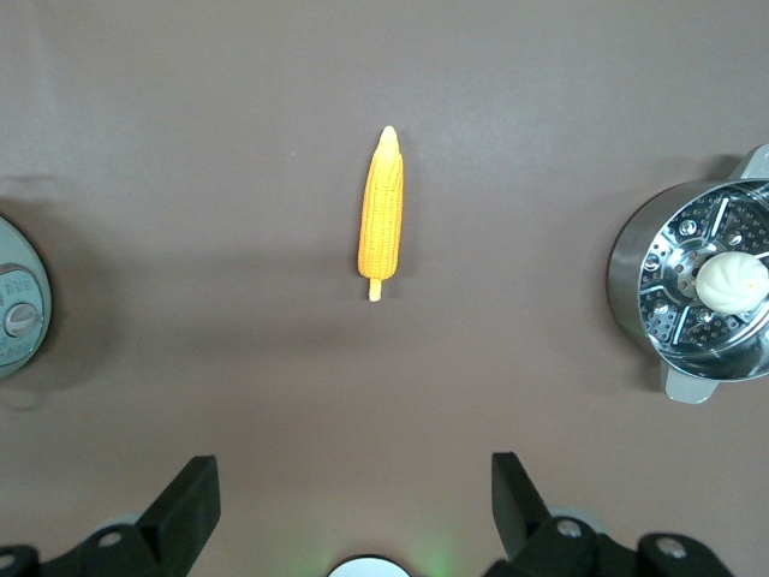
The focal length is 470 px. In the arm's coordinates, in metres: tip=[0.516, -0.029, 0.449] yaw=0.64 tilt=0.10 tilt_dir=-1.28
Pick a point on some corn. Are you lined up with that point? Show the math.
Corn: pixel (377, 247)
Going straight down, the gripper lands at: (387, 267)
Offset right in the image ~ -0.010 m
Offset up in the image ~ 0.026 m
Image right, in the arm's axes = (cos(yaw), sin(yaw)) = (cos(0.64), sin(0.64)) = (0.802, 0.597)
Image up, in the arm's axes = (-sin(yaw), cos(yaw)) = (-0.597, 0.802)
Move = offset right * image right + offset up * image up = -0.010 * (0.802, 0.597) + 0.026 * (-0.597, 0.802) = (-0.024, 0.015) m
Goal = tip + move = (0.516, -0.029) + (-0.024, 0.015) = (0.492, -0.014) m
Distance to move = sqrt((-0.024)**2 + 0.015**2) = 0.028 m
Lined up (within 0.02 m)? 0.028 >= 0.02, so no
